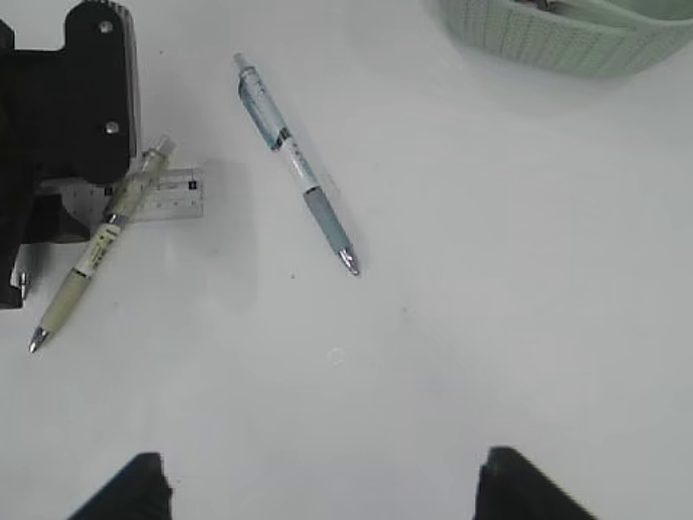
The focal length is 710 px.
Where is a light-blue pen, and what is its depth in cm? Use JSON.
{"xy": [253, 93], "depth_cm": 42.0}
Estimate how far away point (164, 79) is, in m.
0.43
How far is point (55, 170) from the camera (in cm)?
29.3
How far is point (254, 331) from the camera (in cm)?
41.4
